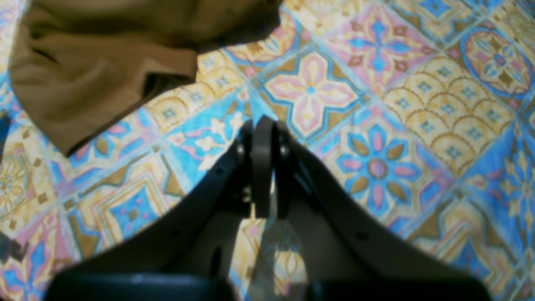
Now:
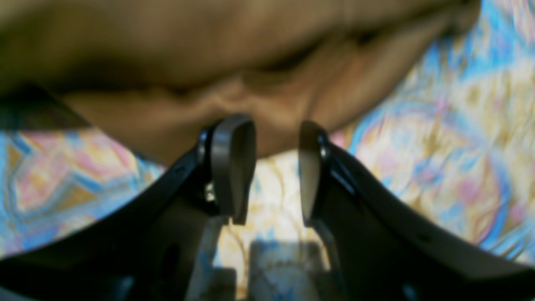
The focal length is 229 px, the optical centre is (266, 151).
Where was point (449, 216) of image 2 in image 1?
[281, 38]
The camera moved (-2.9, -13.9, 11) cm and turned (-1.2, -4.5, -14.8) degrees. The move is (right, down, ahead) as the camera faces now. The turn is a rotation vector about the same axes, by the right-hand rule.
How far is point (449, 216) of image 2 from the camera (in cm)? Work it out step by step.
In image 1: (281, 38)
Lens distortion: small
With the camera's turn undone = (281, 38) rotated by (1.2, 4.5, 14.8) degrees = (329, 41)
Parallax in y = 41 - 216 = -175 px
Pixels from centre = 41 - 151 = -110 px
Depth = (focal length * move down - pixels from centre * move ahead) / parallax = (229 * (-13.9) - (-110) * 11) / (-175) = (-3183.1 - (-1210)) / (-175) = -1973.1 / (-175) = 11.3 cm
